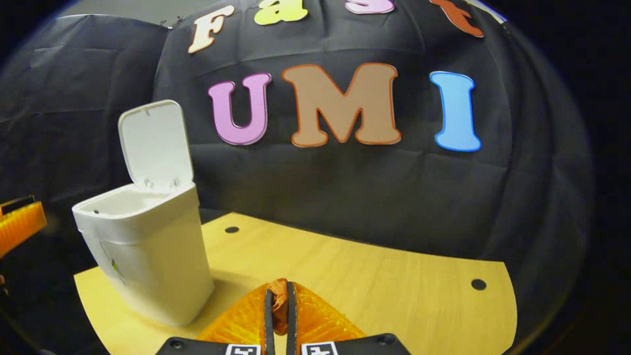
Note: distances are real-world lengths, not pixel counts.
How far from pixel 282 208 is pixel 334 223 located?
0.205 meters

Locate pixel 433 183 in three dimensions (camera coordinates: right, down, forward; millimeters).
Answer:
(366, 5, 605)

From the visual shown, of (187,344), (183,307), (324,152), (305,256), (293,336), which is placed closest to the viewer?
(187,344)

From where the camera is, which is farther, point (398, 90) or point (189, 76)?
point (189, 76)

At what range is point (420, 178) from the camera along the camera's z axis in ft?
2.034

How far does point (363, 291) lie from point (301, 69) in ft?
2.476

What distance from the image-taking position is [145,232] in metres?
0.187

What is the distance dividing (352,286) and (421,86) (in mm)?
655

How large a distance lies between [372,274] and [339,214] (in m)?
0.295

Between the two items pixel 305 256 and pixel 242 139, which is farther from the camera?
pixel 242 139

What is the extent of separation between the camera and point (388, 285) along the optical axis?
42.0 centimetres

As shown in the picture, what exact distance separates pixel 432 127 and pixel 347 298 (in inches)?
22.41

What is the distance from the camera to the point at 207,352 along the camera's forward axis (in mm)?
45

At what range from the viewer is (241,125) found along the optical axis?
30.15 inches

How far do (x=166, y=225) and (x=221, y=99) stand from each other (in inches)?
26.91

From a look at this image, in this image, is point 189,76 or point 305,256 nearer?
point 305,256

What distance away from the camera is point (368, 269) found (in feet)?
1.612

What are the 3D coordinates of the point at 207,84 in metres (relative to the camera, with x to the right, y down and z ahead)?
(-0.421, -0.470, 0.763)

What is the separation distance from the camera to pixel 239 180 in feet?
2.699

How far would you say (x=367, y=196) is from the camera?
687 millimetres

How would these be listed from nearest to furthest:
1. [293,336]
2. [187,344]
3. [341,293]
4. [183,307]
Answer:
[187,344] < [293,336] < [183,307] < [341,293]

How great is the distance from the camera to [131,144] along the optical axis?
0.335 metres

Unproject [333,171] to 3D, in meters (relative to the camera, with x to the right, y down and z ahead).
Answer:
(0.059, -0.024, 0.710)
